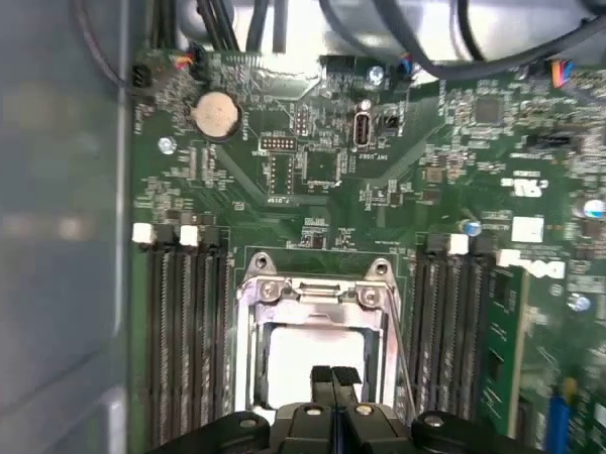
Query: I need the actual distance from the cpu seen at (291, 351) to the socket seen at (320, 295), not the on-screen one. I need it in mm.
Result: About 29 millimeters.
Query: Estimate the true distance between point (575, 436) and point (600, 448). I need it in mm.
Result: Around 15 millimeters.
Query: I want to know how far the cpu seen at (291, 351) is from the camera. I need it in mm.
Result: Somewhere near 183 millimeters.
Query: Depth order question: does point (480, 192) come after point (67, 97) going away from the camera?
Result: yes
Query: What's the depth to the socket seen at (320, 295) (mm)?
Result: Estimated at 183 millimeters.
